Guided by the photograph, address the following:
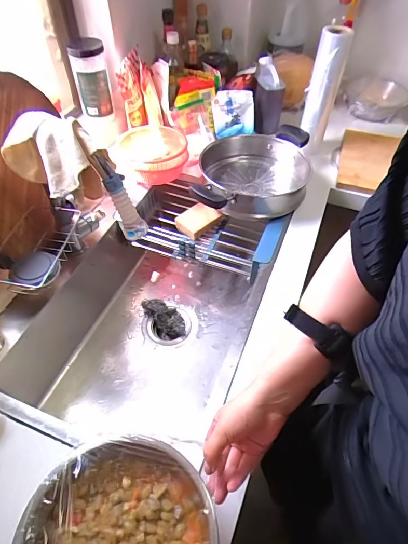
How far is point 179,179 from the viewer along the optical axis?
0.913m

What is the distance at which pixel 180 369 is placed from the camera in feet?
2.592

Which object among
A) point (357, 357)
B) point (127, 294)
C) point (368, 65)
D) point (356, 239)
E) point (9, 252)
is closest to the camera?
point (357, 357)

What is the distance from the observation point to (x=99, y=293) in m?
1.008

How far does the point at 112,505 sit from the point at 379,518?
308 millimetres

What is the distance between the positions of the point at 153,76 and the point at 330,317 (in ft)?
2.888

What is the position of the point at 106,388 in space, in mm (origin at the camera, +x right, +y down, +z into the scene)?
(-215, 256, 775)

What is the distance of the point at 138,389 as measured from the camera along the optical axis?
0.760 m

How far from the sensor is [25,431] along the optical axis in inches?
21.22

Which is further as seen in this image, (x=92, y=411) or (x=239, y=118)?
(x=239, y=118)

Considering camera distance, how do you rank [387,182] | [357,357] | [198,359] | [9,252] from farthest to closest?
[198,359] > [9,252] > [357,357] > [387,182]

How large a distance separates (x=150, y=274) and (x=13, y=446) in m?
0.524

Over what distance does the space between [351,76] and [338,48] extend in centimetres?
36.1

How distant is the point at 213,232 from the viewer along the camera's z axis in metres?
0.902

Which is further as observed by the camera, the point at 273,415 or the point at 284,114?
the point at 284,114

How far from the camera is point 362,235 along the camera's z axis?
1.186 ft

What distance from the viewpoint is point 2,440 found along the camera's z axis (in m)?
0.523

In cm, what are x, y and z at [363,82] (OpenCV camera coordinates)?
(51.1, -60.8, 113.1)

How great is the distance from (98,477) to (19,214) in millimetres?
460

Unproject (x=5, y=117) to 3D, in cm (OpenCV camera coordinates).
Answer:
(-33.2, -25.9, 59.0)

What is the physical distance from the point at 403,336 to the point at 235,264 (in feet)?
1.985

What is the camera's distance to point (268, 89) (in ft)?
3.157

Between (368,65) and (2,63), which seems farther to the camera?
(368,65)
